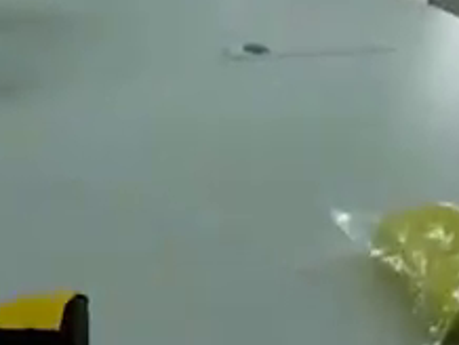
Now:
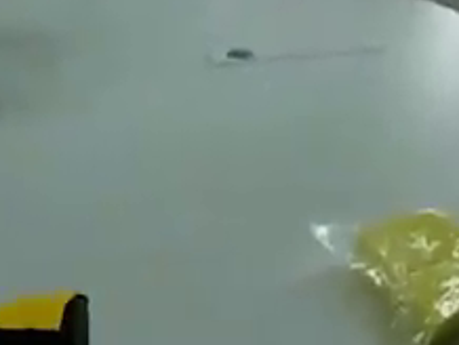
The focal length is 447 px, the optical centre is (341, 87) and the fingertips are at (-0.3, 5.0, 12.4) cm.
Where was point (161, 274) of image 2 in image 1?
[172, 262]
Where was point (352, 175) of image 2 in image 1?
[367, 170]
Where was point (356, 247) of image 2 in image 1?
[376, 235]
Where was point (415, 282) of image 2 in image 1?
[433, 272]
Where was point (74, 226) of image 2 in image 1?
[84, 211]
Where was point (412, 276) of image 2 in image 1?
[430, 265]
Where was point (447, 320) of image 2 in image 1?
out of view
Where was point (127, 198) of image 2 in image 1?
[139, 185]
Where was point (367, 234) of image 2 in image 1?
[388, 222]
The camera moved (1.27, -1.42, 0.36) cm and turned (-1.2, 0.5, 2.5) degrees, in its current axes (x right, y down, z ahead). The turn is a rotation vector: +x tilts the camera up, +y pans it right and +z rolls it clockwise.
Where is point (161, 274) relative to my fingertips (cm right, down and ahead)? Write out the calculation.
Same point in image 1: (172, 262)
Lens distortion: too large to triangulate
Depth: about 25.4 cm
Right of the camera: about -11.7 cm
Down from the camera: about 12.1 cm
Offset = (right, down, depth) - fingertips = (-11.7, 12.1, 25.4) - (-0.3, 5.0, 12.4) = (-11.4, 7.1, 13.0) cm
Between the fingers? no
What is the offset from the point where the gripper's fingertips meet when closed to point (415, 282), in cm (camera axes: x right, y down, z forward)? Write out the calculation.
Same point in image 1: (433, 272)
Lens distortion: too large to triangulate
Depth: about 24.8 cm
Right of the camera: about 4.5 cm
Down from the camera: about 11.8 cm
Offset = (right, down, depth) - fingertips = (4.5, 11.8, 24.8) - (-0.3, 5.0, 12.4) = (4.8, 6.8, 12.4) cm
Between the fingers? no
